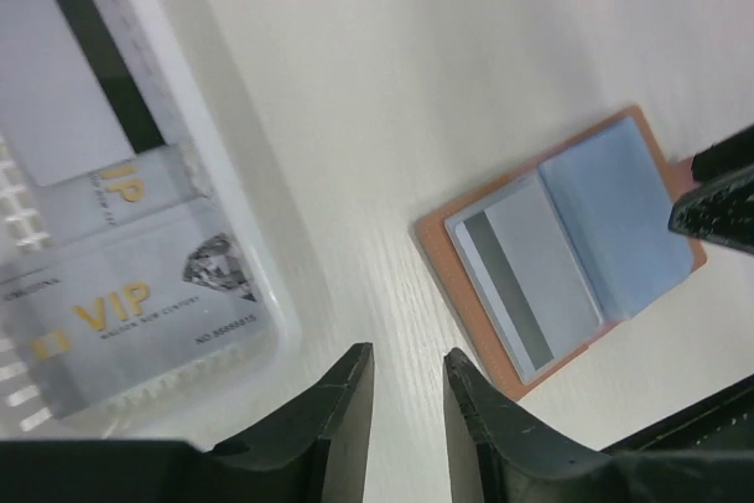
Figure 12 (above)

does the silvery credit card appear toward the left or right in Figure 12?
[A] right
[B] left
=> B
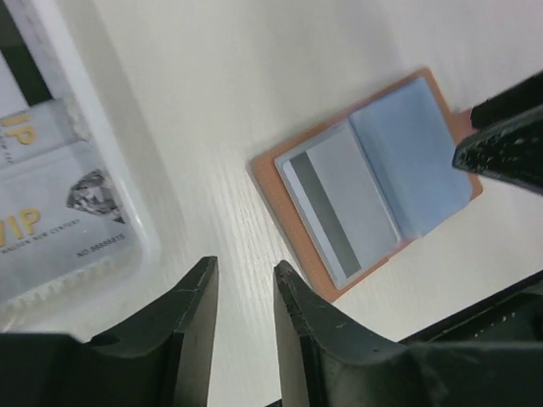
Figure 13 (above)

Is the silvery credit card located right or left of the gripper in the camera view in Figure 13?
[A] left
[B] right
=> A
